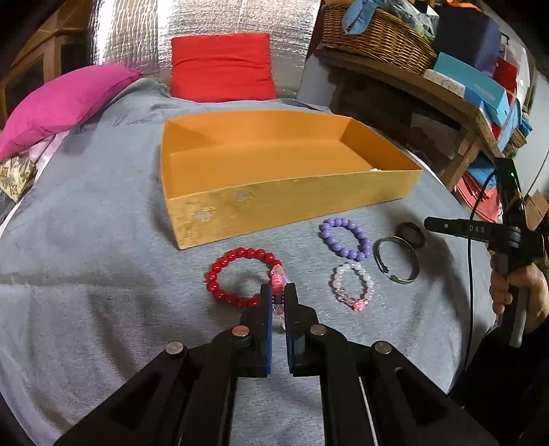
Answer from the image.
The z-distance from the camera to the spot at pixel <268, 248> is 20.3 cm.
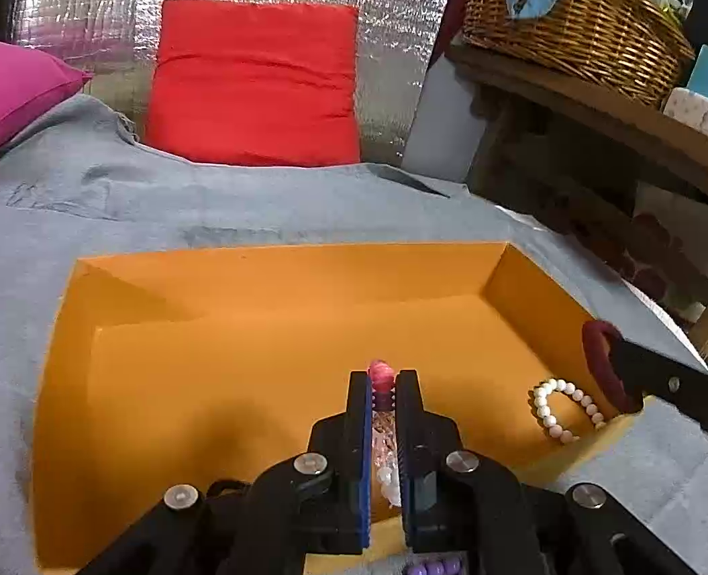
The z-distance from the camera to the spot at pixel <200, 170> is 52.2 cm.
